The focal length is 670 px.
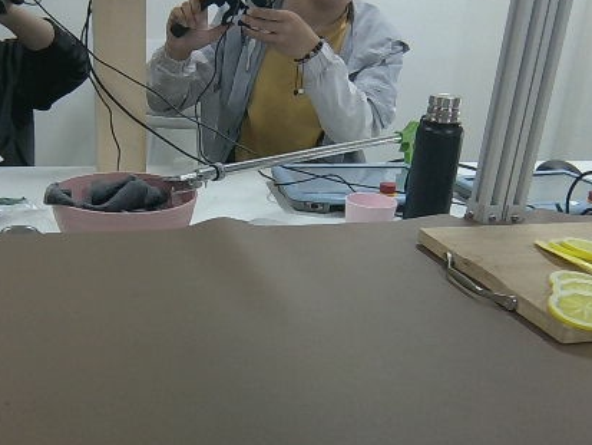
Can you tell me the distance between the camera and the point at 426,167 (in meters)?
1.033

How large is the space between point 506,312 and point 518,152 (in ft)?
0.890

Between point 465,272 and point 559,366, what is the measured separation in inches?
6.73

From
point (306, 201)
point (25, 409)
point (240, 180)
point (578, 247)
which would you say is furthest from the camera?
point (240, 180)

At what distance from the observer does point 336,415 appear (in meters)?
0.433

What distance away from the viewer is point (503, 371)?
511 mm

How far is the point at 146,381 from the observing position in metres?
0.449

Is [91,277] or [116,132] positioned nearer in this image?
[91,277]

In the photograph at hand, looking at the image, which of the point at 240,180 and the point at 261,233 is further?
the point at 240,180

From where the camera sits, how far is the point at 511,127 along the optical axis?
804mm

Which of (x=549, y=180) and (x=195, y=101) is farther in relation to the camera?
(x=195, y=101)

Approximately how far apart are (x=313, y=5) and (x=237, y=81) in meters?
0.250

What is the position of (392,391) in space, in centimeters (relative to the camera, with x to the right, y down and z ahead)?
(6.7, 11.9, 46.9)

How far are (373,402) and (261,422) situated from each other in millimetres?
83

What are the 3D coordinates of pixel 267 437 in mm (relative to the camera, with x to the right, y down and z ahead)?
(-17, 132, 404)

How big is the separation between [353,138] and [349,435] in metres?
1.141

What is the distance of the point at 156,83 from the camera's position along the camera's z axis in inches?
61.14

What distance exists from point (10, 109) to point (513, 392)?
4.622 feet

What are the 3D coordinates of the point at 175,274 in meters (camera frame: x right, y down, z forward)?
(-0.114, 0.049, 0.621)

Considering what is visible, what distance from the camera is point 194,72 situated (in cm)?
159.1

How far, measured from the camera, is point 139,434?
39.2 centimetres

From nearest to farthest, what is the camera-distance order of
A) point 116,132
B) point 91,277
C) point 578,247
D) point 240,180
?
point 91,277
point 578,247
point 116,132
point 240,180

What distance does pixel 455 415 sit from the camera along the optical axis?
0.448 meters
